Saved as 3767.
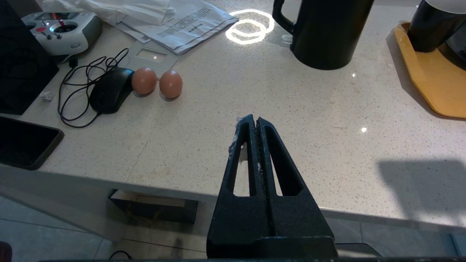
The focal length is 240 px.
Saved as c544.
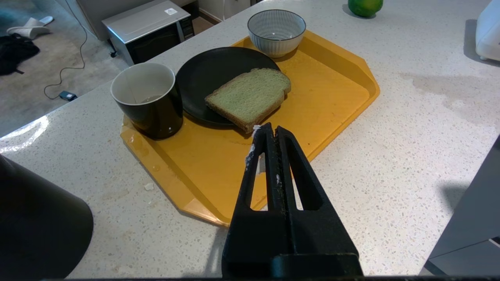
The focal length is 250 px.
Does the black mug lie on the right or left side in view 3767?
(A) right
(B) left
(A)
